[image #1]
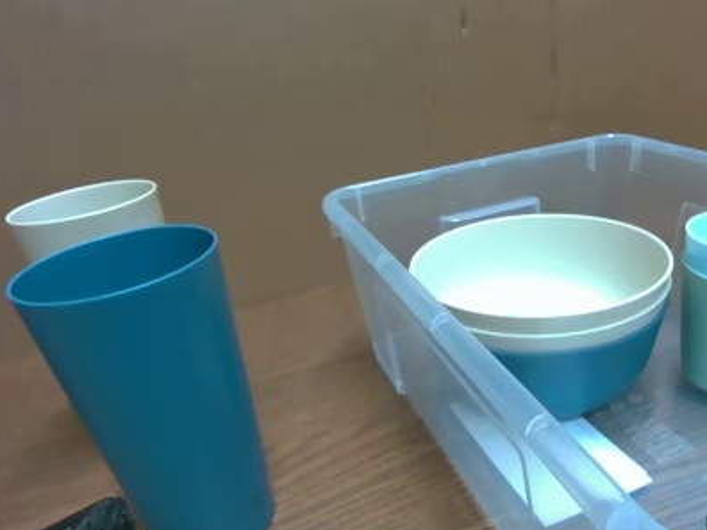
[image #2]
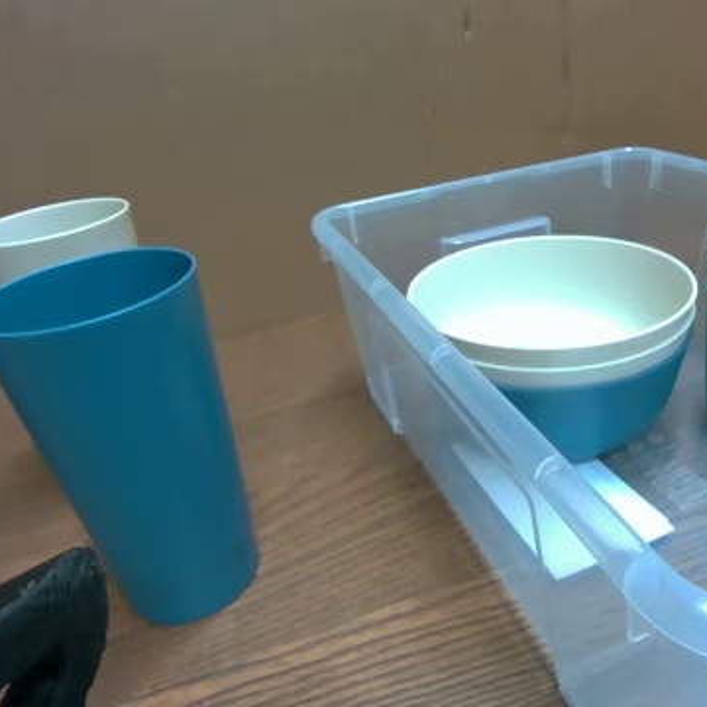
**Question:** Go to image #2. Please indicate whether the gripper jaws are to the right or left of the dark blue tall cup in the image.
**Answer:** Right.

